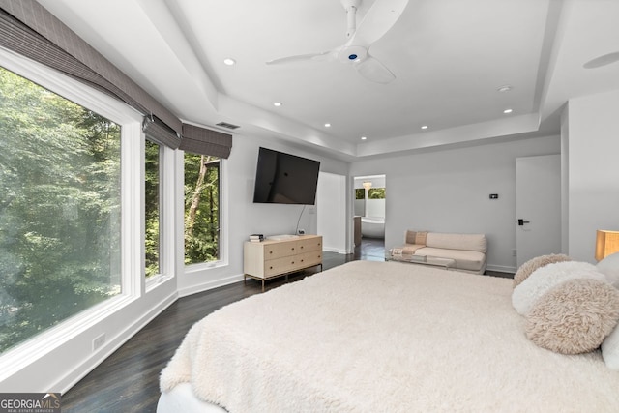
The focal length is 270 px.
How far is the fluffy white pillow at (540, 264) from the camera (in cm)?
177.2
